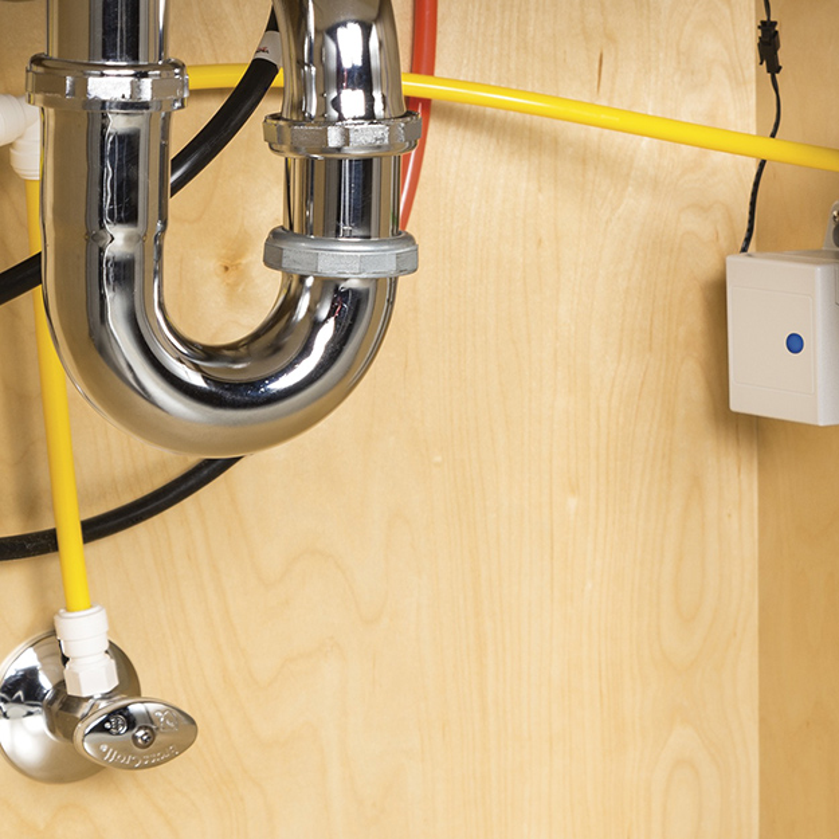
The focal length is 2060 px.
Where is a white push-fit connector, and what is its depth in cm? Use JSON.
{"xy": [87, 651], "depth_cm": 92.8}
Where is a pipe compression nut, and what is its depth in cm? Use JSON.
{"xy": [106, 86], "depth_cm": 67.2}
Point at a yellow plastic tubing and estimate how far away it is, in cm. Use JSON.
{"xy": [587, 114], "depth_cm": 96.3}
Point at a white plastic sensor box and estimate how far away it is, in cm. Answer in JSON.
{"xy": [807, 328], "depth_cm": 98.6}
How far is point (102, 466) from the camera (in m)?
0.957
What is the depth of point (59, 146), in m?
0.684
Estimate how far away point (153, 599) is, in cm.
98.0
